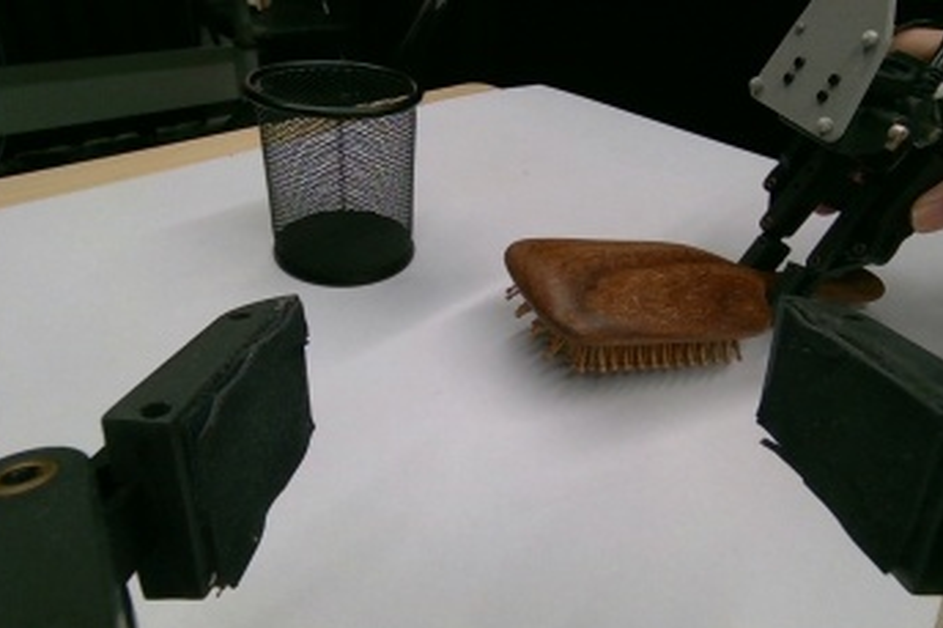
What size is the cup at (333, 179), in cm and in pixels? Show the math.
Actual size: about 12.6 cm
Opposite edges: (333, 61), (333, 283)
Size in the image = 283 - 61 = 222 px
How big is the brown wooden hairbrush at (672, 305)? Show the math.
Actual size: about 12.9 cm
Opposite edges: (522, 305), (766, 305)
Size in the image = 766 - 522 = 244 px
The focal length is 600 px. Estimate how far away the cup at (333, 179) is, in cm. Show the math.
Depth = focal length * actual size / size in the image = 600 * 12.6 / 222 = 34.1 cm
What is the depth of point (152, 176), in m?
0.42
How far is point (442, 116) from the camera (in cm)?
58.2
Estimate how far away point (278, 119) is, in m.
0.28
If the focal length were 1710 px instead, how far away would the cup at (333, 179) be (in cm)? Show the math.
Depth = focal length * actual size / size in the image = 1710 * 12.6 / 222 = 97.1 cm
